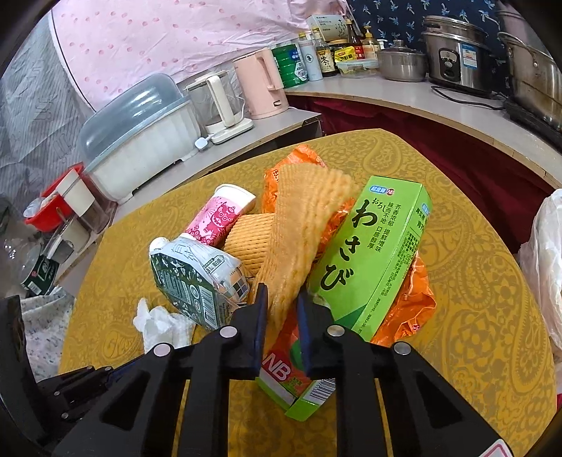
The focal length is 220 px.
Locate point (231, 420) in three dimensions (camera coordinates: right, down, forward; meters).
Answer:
(-0.039, 0.140, 0.118)

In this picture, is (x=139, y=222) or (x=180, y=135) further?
(x=180, y=135)

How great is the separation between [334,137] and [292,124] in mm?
247

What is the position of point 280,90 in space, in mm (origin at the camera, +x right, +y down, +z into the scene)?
(-6, -497, 626)

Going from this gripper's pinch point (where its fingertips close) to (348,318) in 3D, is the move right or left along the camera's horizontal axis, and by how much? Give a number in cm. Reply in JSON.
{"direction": "right", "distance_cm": 3.4}

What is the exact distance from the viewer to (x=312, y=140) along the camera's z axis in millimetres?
367

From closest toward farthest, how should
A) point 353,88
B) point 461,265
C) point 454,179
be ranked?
point 461,265
point 454,179
point 353,88

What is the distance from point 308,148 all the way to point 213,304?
21.1cm

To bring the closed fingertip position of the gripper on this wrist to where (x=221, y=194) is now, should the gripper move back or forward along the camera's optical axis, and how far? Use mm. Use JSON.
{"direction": "forward", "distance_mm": 106}

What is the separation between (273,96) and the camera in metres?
0.623

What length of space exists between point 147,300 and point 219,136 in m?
0.524

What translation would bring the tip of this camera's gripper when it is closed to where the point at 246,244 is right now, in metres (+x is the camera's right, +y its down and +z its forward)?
(-0.033, -0.029, 0.061)

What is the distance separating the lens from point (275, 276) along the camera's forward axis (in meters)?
0.119

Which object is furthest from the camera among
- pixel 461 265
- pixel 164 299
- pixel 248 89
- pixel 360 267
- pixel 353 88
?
pixel 248 89

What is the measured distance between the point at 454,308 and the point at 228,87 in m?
0.736

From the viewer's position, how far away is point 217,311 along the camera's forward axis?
138 millimetres

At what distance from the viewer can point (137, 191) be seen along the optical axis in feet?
1.901

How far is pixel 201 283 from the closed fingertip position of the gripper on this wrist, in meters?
0.061

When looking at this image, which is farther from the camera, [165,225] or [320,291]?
[165,225]

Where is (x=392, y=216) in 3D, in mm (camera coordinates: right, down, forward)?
(61, -11, 109)

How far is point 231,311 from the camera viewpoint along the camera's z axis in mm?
139

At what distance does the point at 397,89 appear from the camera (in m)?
0.440

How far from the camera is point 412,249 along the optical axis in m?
0.107

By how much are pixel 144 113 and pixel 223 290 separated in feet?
2.052

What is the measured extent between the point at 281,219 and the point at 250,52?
91.6 centimetres

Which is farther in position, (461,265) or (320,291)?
(461,265)

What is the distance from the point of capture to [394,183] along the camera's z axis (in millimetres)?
113
